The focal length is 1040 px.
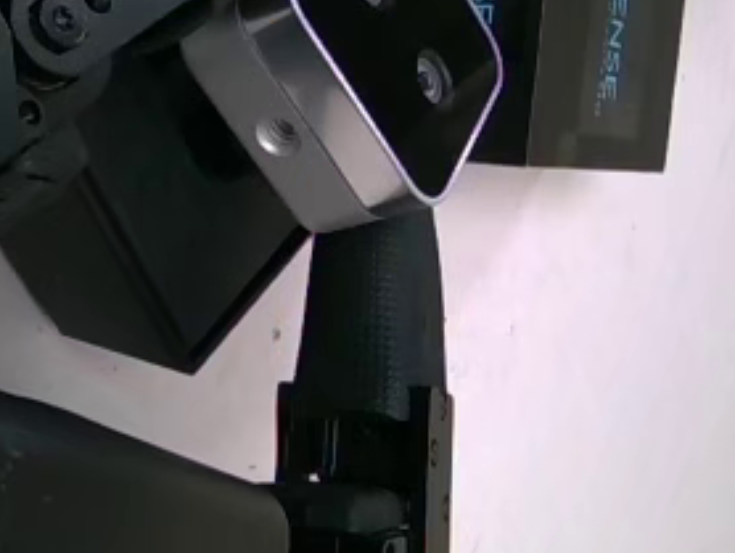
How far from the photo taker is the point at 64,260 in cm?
18.0

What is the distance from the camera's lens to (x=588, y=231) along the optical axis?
38.7 centimetres

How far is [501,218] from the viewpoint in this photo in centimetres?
33.7

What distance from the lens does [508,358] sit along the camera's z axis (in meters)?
0.350

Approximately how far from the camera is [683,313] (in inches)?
18.22

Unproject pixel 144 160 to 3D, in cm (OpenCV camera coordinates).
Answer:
(-3.6, -1.9, 16.6)

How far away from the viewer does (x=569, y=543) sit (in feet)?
1.323

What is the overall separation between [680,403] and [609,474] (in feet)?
0.223

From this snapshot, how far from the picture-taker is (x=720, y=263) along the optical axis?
0.490 metres

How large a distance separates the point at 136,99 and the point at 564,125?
0.517 feet

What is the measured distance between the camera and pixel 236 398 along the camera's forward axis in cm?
25.3

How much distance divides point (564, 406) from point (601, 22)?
14.6 cm

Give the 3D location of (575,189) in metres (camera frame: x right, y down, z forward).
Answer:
(0.070, -0.031, 0.374)

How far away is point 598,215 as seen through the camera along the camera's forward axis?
0.391 m

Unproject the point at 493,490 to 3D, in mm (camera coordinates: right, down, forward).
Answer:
(40, 69, 352)
